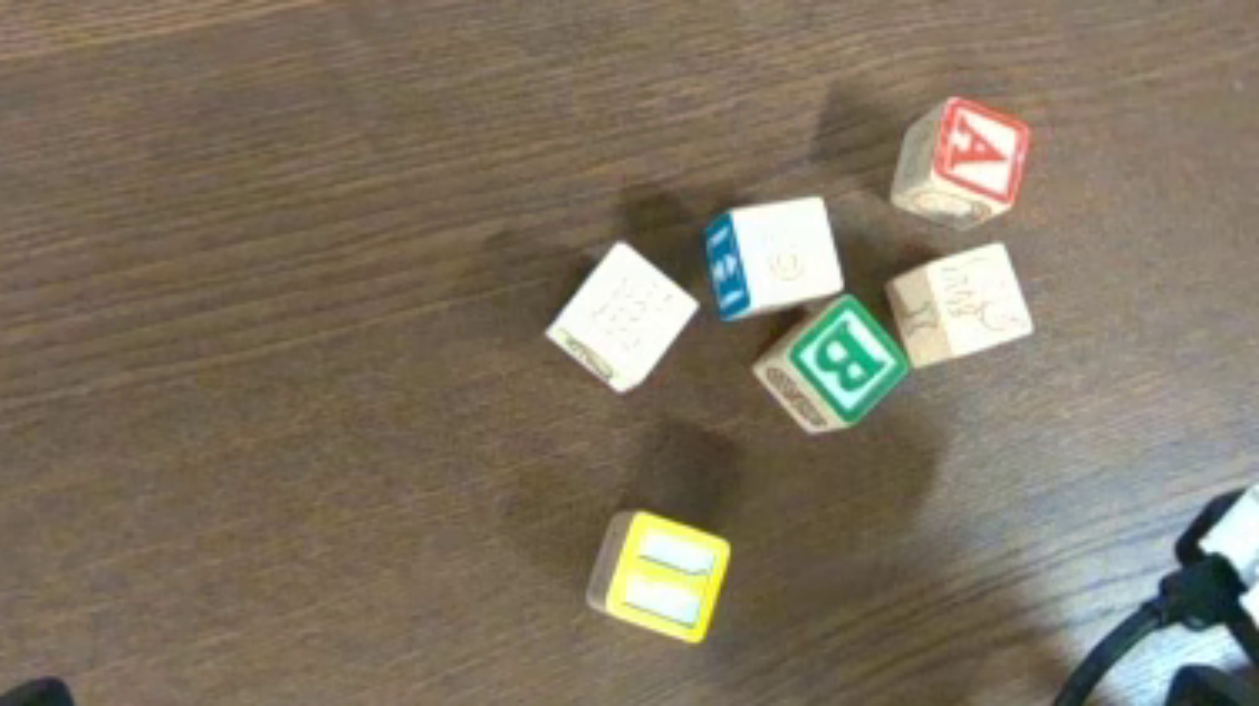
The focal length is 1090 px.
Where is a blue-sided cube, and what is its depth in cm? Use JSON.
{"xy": [778, 259], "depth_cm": 33.0}
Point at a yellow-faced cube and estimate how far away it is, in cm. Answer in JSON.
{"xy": [661, 573], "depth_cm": 30.7}
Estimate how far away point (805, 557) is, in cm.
34.8
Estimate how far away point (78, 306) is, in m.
0.312
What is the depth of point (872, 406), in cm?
36.2
